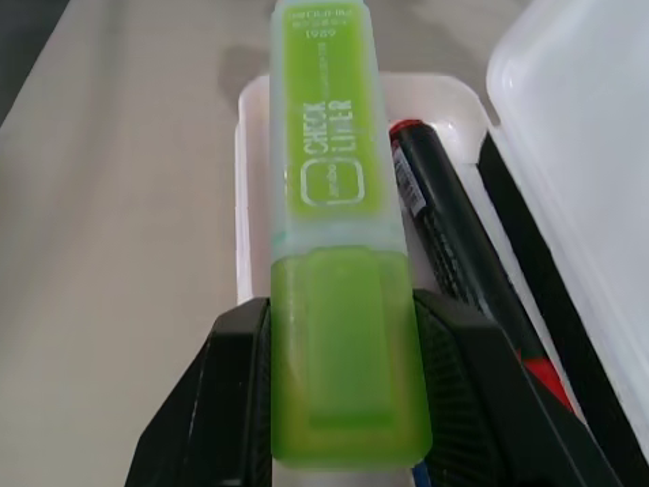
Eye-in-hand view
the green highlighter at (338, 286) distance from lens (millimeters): 93
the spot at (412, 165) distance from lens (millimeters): 181
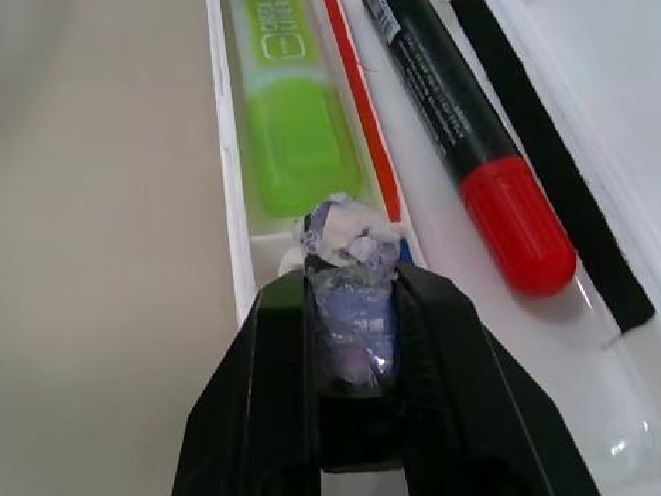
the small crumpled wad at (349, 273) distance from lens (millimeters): 92
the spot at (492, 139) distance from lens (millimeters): 153
